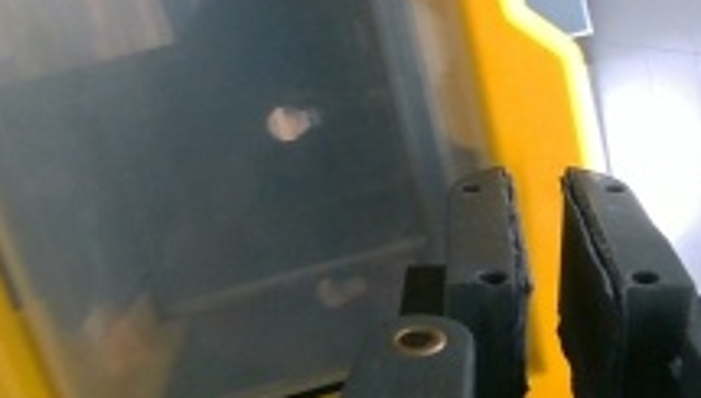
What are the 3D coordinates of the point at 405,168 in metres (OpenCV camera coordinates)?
(0.010, -0.005, 0.118)

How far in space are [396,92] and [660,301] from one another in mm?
57

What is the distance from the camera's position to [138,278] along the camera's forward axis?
0.413 feet

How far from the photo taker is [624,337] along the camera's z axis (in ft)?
0.23

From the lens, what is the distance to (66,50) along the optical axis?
0.12m

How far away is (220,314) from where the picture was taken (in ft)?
0.42

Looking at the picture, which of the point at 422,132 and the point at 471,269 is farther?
the point at 422,132

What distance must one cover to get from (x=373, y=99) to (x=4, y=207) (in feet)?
0.20

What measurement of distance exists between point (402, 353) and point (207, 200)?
0.204 ft

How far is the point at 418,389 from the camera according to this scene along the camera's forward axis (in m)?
0.06

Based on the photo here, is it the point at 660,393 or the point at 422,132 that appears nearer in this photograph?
the point at 660,393

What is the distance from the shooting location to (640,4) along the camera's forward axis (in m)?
2.32

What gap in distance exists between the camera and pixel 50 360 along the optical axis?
0.422ft

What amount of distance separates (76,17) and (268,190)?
0.04m

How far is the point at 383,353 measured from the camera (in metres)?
0.07

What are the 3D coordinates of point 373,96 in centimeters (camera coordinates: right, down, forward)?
(0.4, -1.7, 11.6)

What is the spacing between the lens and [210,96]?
0.391 ft

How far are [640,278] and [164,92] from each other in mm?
80

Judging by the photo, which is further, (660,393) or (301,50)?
(301,50)

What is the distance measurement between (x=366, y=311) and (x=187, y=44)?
5.1 centimetres

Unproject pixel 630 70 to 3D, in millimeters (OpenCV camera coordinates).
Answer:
(1051, -484, 2511)
